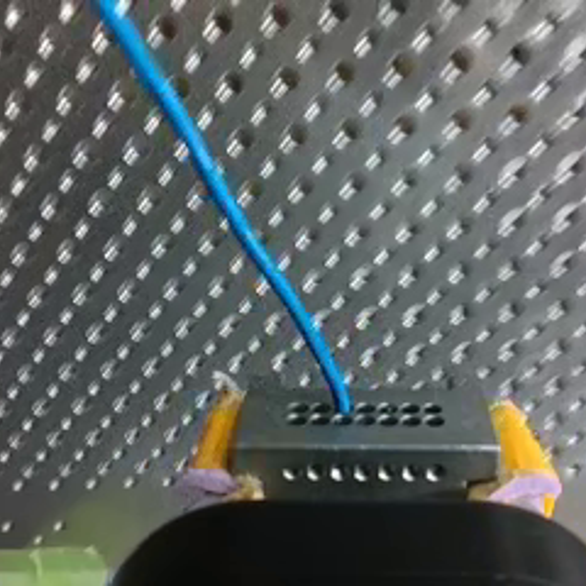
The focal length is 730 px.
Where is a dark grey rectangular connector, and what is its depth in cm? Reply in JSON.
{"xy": [408, 448], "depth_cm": 11.9}
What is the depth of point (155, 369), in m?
0.339
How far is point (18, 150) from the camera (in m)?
0.281
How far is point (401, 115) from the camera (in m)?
0.264
